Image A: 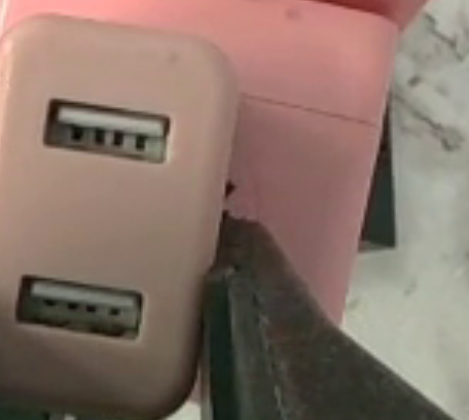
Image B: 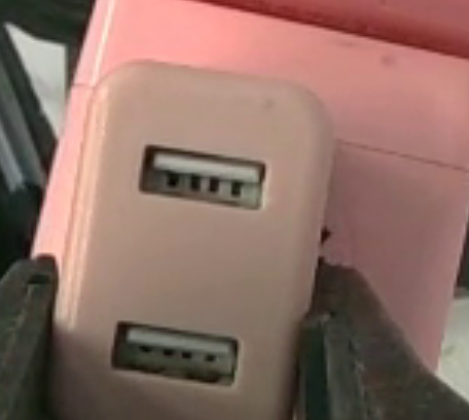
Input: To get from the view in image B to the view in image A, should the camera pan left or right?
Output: Right.
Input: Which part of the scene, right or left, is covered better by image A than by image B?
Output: Right.
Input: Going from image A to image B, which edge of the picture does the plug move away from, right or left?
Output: Left.
